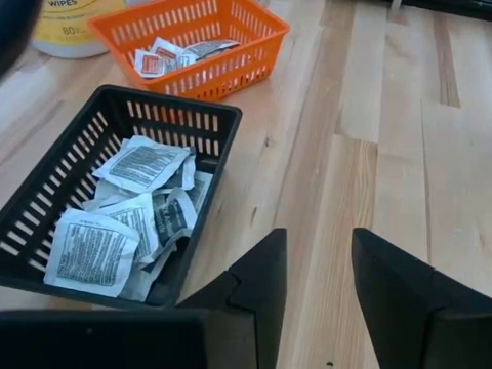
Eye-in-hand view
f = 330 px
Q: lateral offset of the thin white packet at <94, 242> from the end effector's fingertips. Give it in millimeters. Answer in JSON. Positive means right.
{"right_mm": -140}
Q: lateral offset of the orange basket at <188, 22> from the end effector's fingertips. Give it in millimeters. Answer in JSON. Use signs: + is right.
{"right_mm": -124}
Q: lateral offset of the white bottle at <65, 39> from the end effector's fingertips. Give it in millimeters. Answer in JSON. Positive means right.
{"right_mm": -244}
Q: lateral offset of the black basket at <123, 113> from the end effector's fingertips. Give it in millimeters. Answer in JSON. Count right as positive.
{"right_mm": -148}
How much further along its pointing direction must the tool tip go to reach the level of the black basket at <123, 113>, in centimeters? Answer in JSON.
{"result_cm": 17.7}
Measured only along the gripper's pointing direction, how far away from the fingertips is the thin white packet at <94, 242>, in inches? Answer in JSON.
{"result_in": 3.7}
